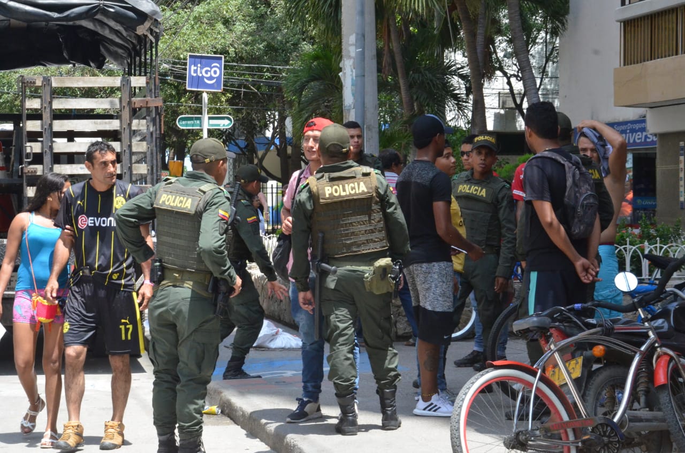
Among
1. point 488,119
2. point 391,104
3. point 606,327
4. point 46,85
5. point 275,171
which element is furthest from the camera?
point 275,171

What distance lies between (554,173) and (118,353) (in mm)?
3081

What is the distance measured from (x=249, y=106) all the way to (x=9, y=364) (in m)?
45.9

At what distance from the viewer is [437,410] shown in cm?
1056

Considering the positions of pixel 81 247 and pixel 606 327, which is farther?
pixel 81 247

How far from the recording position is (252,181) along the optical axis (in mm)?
13621

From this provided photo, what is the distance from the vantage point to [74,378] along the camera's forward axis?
1035 centimetres

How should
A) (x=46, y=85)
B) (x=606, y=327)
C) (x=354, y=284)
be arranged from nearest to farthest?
(x=606, y=327), (x=354, y=284), (x=46, y=85)

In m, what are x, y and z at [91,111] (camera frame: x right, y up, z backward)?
(-6.83, 3.13, -45.41)

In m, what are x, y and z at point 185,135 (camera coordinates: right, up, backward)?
(-5.55, 3.23, -58.99)

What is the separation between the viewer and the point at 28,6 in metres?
16.3

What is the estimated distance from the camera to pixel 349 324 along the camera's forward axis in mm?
9514

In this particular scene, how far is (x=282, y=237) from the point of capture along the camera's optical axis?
11.0 meters

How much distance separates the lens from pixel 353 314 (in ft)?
31.6

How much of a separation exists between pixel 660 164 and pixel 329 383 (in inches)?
704

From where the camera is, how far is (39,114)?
874 inches

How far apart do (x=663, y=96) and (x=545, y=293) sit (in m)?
18.2

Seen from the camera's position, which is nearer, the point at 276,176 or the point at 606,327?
the point at 606,327

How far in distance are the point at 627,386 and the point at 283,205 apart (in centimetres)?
390

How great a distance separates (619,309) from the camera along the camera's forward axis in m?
8.06

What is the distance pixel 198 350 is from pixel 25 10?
8111mm

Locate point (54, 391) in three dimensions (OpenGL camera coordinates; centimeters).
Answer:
(-185, -106, -1074)

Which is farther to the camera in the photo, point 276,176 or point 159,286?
point 276,176
